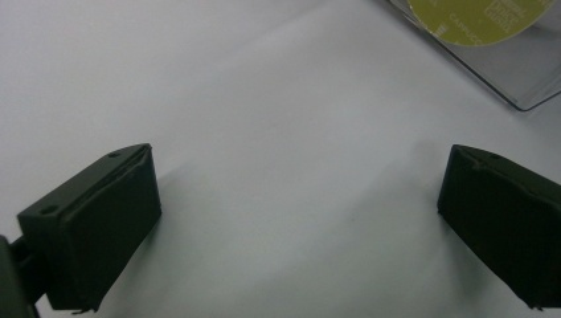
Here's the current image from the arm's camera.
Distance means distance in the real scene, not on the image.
Input: Measure the spot at pixel 334,157 to the spot at pixel 340,167, straight line. Answer in a sentence.
Output: My estimate is 5 mm.
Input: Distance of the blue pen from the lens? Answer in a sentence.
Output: I don't see any blue pen in this image.
